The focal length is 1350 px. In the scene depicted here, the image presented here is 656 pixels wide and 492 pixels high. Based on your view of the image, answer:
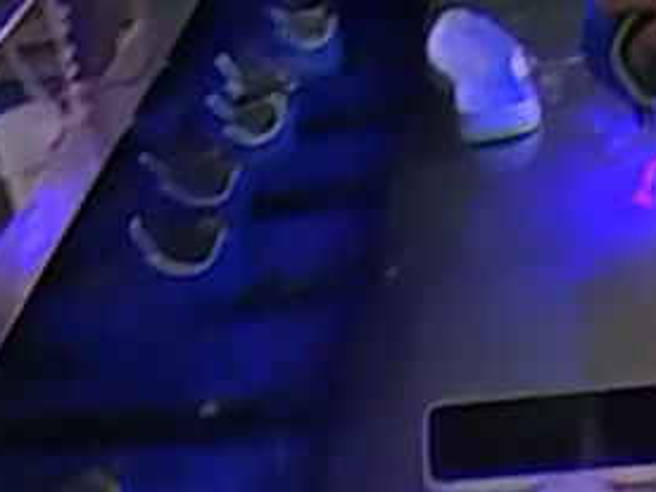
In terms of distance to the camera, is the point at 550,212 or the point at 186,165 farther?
the point at 186,165

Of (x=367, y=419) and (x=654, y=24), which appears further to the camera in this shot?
(x=367, y=419)

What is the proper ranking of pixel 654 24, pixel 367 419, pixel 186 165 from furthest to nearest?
pixel 186 165 → pixel 367 419 → pixel 654 24

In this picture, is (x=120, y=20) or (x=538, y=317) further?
(x=120, y=20)

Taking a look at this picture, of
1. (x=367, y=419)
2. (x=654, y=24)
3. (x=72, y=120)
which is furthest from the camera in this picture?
(x=72, y=120)

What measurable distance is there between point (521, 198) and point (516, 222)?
4.2 centimetres

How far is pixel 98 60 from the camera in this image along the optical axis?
61.76 inches

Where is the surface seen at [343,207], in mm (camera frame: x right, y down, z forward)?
(13, -31, 1105)

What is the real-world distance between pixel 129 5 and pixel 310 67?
200 millimetres

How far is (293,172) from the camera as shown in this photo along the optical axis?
1.245 metres

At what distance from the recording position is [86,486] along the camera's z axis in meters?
0.800

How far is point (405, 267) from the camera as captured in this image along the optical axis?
0.966 meters

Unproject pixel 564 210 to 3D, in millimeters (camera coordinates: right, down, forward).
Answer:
(180, -27, 1015)

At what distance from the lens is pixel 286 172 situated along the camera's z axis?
124.1 cm

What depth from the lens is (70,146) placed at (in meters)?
1.362

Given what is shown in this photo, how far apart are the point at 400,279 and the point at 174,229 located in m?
0.212

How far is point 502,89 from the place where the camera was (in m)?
1.151

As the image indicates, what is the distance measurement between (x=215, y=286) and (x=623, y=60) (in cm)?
40.5

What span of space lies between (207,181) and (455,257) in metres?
0.292

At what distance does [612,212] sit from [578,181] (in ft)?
0.244

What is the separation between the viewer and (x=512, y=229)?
100.3 cm

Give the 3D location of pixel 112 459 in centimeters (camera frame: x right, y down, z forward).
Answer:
(-14.6, 14.6, 93.7)

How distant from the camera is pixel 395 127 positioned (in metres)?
1.240
